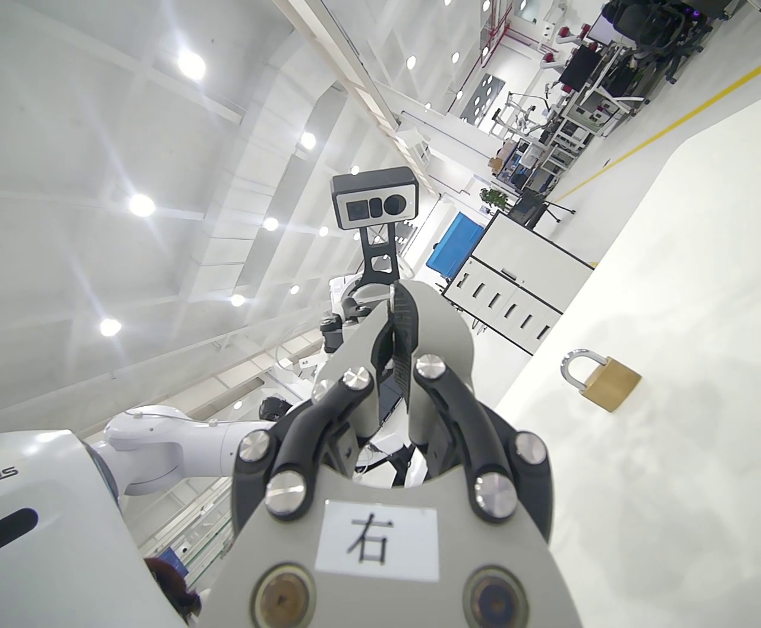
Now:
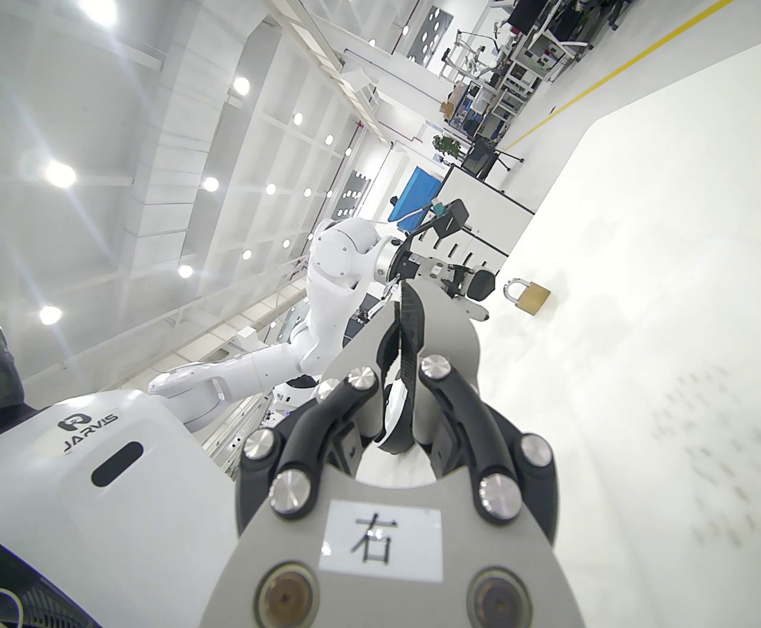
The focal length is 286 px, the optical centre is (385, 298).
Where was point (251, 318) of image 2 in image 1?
[290, 350]
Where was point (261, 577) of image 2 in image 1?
on the gripper
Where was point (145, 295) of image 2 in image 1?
[196, 320]
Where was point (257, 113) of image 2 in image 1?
[319, 165]
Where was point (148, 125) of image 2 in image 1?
[221, 170]
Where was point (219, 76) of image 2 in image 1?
[289, 131]
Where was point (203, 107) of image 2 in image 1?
[270, 157]
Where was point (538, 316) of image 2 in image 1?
[620, 413]
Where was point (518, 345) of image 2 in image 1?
[583, 456]
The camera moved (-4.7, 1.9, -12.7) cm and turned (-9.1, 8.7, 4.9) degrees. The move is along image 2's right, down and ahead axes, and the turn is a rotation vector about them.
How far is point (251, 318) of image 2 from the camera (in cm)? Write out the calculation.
In image 1: (290, 350)
Lens distortion: small
Corrected for the turn = (290, 350) rotated by (9.1, -8.7, -4.9) degrees = (244, 316)
Shift in x = 244 - 251 = -7 px, too small to triangulate
Depth ~ 653.7 cm
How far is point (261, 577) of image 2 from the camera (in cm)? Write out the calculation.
In image 1: it moves with the camera, so can't triangulate
Depth ~ 4.5 cm
